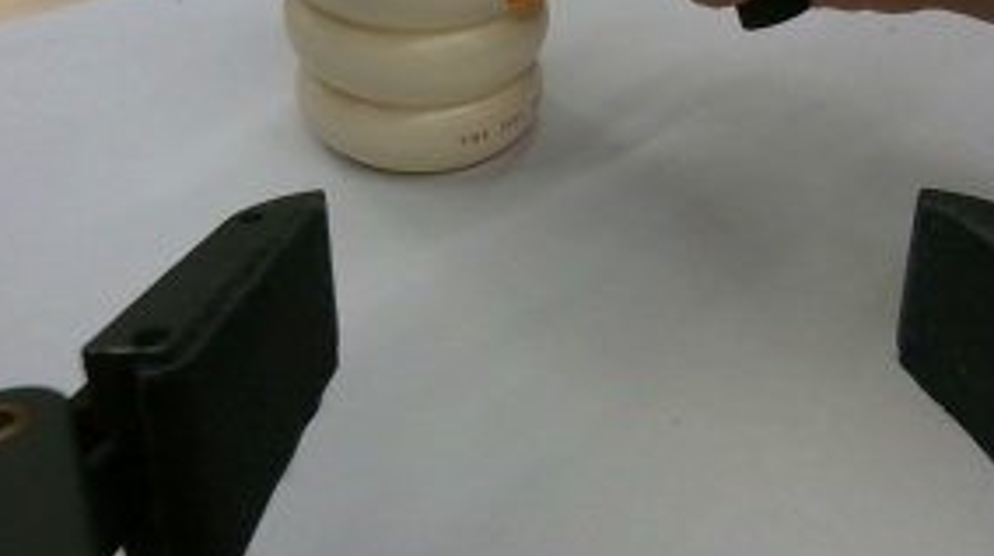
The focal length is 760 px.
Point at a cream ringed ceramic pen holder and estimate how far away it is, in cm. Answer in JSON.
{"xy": [414, 8], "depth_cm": 25.0}
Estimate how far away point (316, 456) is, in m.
0.212
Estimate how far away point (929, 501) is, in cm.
21.7
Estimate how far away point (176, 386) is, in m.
0.063
